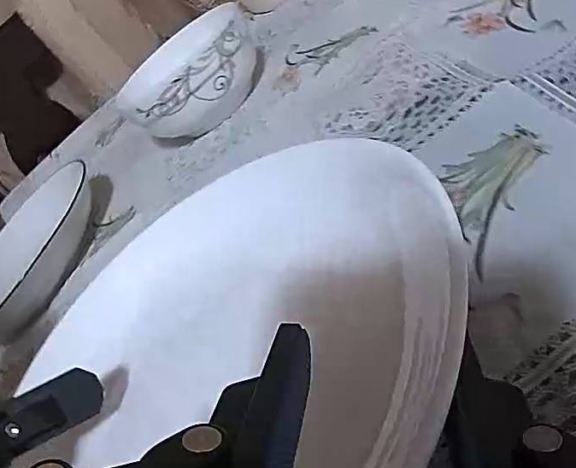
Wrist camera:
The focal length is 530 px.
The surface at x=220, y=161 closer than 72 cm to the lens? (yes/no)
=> yes
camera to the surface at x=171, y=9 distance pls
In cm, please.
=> 76.7
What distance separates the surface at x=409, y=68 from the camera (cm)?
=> 25.9
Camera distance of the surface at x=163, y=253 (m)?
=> 0.227
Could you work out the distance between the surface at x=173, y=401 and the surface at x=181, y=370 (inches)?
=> 0.5
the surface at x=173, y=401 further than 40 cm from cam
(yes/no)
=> no
